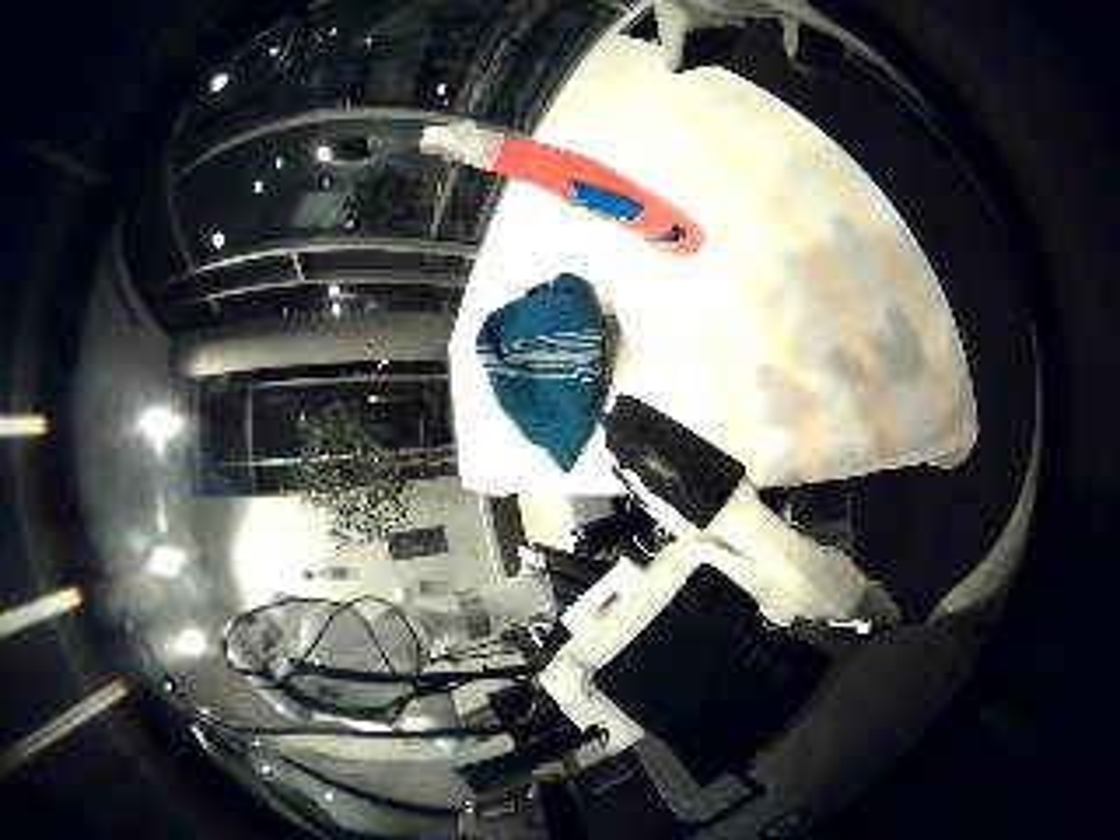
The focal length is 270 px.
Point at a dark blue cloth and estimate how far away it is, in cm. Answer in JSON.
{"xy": [537, 344], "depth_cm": 37.4}
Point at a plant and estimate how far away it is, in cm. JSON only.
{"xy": [348, 477], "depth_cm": 177.8}
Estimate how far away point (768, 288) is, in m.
0.183
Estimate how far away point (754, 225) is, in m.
0.180
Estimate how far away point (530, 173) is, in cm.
15.4
